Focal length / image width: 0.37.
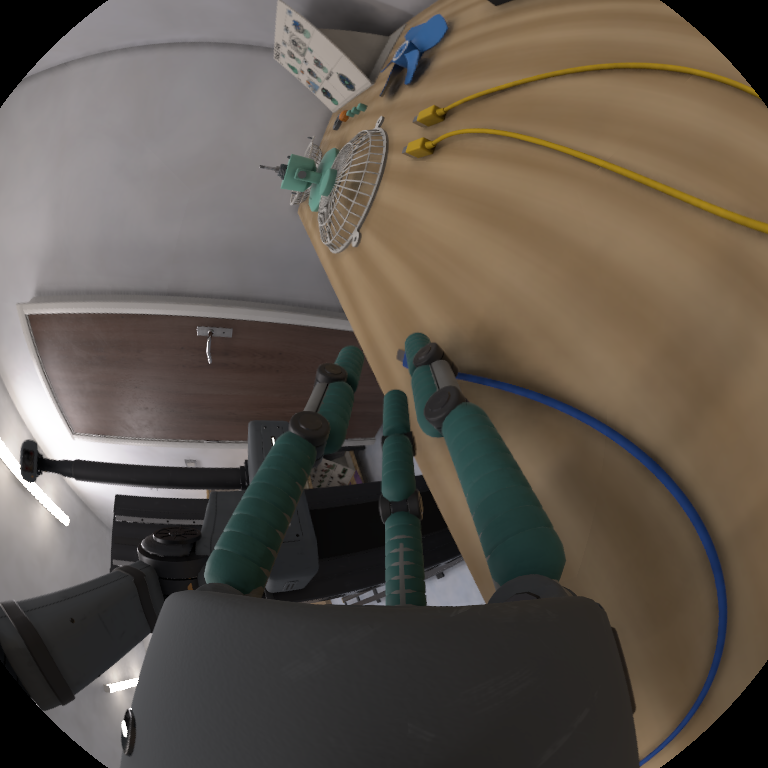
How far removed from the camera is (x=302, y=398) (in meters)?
1.413

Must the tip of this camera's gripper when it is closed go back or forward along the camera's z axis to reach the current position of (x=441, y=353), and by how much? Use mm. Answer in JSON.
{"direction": "back", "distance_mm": 41}

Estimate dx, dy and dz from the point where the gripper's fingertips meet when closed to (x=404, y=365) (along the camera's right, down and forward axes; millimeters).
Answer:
(12, -9, 34)

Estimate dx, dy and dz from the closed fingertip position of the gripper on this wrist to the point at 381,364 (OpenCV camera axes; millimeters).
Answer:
(-5, -14, 97)

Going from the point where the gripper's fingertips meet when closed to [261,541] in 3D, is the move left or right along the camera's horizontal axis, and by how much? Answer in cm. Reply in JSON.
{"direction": "left", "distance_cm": 3.3}

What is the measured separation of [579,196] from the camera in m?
0.095

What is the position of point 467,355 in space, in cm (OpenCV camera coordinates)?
(5.1, -1.7, 16.8)

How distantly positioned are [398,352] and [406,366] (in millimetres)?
19

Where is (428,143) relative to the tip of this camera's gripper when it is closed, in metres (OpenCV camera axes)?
(0.036, -0.205, 0.017)

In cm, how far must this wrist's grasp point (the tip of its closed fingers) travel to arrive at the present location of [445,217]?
13.0

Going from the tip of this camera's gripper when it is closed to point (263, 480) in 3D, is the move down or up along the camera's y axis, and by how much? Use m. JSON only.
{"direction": "down", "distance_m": 0.032}

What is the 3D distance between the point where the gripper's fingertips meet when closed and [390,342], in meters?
0.091

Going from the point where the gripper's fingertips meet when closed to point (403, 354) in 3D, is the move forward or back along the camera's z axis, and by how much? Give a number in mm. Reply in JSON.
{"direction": "forward", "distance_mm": 39}

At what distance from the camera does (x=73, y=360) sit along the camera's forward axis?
0.728 meters

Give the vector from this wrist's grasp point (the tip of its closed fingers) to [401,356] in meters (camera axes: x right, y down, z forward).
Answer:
(0.010, -0.016, 0.042)

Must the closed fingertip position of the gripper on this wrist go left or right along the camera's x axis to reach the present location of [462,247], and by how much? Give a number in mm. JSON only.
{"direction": "right", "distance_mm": 50}

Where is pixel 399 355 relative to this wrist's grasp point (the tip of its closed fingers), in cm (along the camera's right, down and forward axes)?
(0.9, -1.7, 4.4)

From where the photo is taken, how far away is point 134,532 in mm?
359
